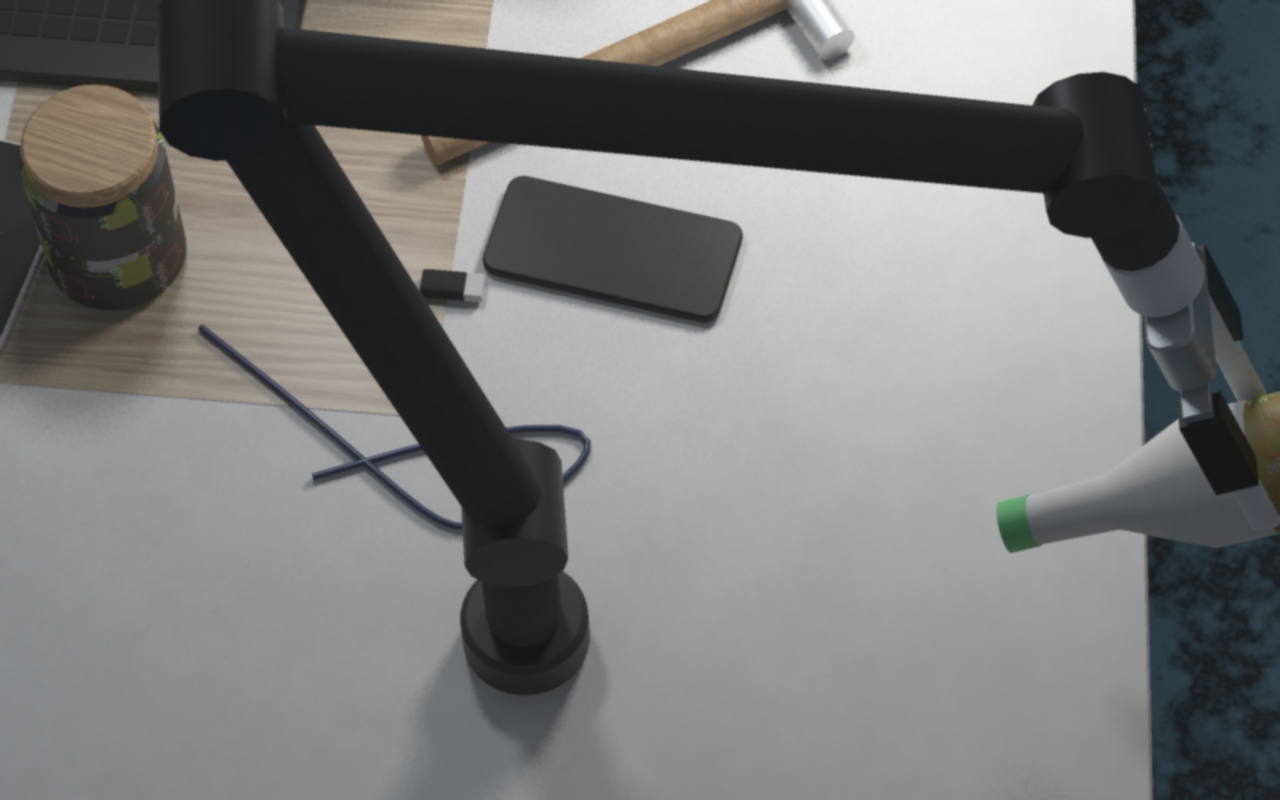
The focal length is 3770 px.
lens-to-phone @ (613, 248) distance (feet) = 7.6
farther from viewpoint point (678, 132) vs the bottle @ (1153, 493) = bottle @ (1153, 493)
point (827, 178) distance from viewpoint (feet) = 7.7
the plug @ (452, 285) z distance from camera (feet) = 7.6
viewer distance to the jar @ (102, 197) (feet) = 7.3
depth of point (1095, 674) (feet) = 7.2
measured depth of point (629, 233) (feet) = 7.7
point (796, 13) distance from lens (feet) = 7.9
